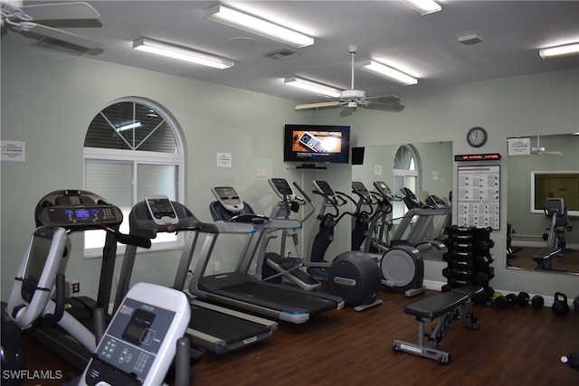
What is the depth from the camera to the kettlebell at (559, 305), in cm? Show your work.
Edge pixels: (559, 292), (559, 315)
Physical size parallel to the image plane ≈ 26.7 cm
Apparent size = 315 - 292 = 23 px
Focal length ≈ 450 px
Distance from the camera = focal length * physical size / apparent size = 450 * 26.7 / 23 = 522.4 cm
